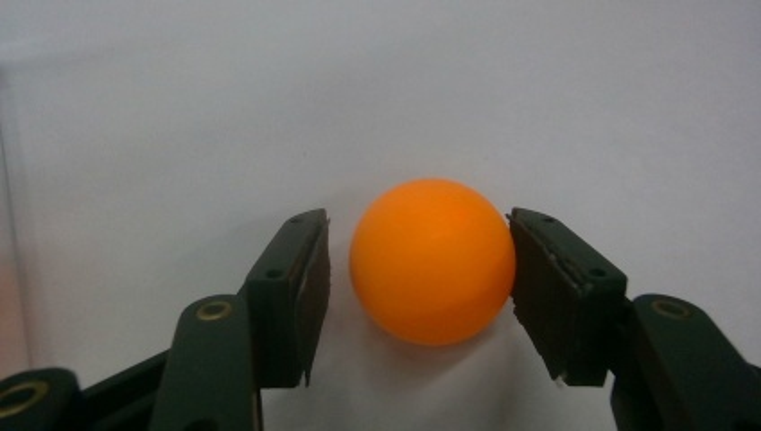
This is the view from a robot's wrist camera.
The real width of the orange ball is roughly 33 millimeters.
